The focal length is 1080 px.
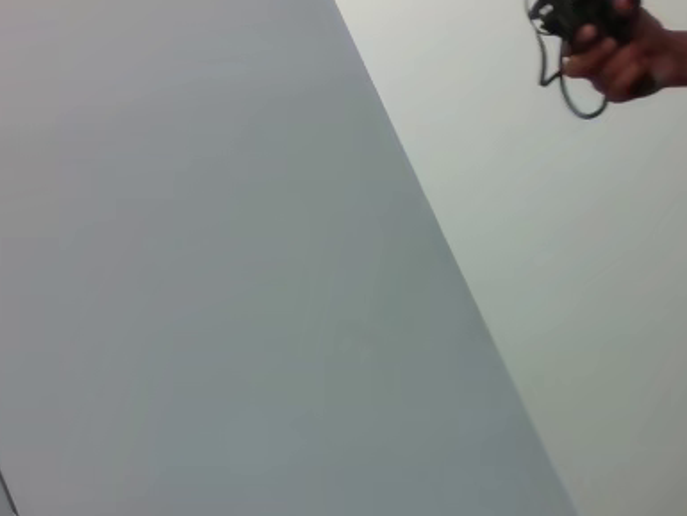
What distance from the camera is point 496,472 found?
2.881ft

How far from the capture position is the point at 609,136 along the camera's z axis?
234.6cm

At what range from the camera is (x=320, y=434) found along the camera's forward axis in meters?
0.857

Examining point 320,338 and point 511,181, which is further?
point 511,181

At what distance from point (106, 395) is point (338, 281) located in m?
0.208

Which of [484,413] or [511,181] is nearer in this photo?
[484,413]

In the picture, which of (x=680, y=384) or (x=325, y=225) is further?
(x=680, y=384)

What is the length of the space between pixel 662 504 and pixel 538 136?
2.703 ft

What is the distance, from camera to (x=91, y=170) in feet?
2.848

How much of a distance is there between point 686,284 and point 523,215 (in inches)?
14.45

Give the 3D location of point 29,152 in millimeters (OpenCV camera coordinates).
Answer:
(-250, -84, 861)

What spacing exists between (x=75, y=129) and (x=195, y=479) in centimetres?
29.6

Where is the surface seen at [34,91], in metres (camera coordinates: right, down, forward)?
(-0.248, -0.133, 0.872)

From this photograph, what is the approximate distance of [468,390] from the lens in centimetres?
89.0

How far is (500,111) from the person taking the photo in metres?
2.443

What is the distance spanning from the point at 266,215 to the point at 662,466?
1.666 m

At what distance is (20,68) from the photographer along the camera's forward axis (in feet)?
2.867

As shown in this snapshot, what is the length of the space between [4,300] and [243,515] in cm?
25.0

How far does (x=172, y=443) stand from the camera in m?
0.834

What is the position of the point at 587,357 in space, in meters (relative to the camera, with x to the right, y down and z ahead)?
(0.524, 0.217, 2.373)

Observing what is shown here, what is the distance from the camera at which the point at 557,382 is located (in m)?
2.404
